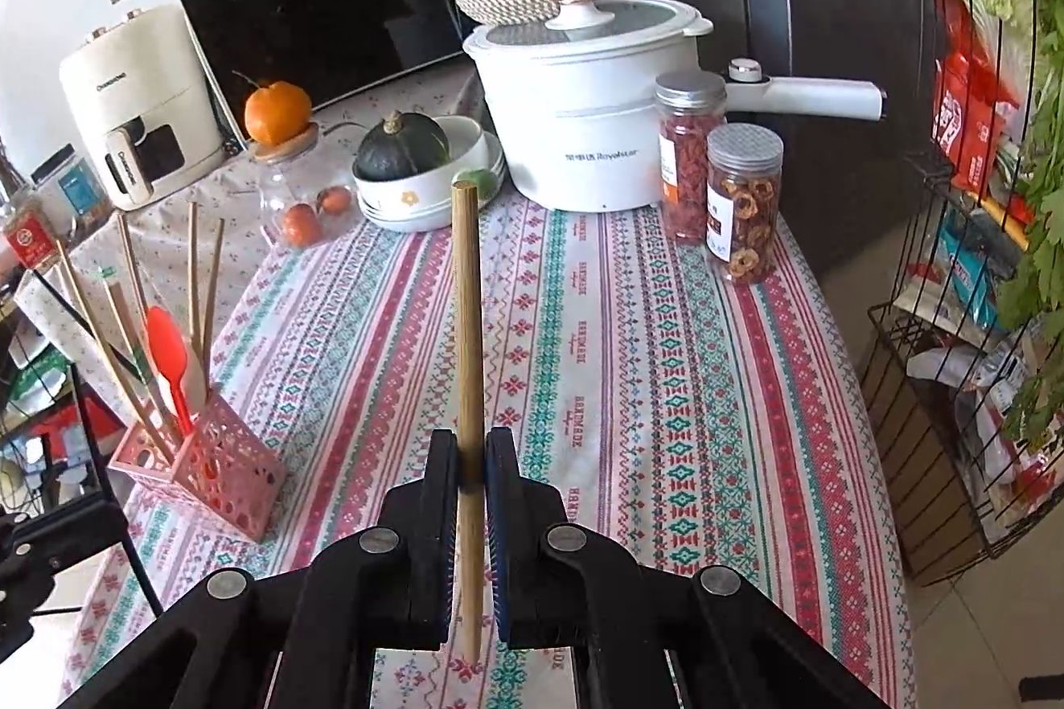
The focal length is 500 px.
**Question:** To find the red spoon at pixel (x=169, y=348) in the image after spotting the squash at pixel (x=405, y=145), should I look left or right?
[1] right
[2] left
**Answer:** 2

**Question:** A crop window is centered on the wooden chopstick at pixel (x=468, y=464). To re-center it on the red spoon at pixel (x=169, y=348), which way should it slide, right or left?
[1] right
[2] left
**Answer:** 2

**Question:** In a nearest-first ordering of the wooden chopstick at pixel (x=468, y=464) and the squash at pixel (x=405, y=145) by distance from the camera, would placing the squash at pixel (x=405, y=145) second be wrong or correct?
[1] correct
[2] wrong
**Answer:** 1

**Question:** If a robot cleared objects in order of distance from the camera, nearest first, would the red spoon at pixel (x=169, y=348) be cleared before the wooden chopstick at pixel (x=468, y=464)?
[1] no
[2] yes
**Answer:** 1

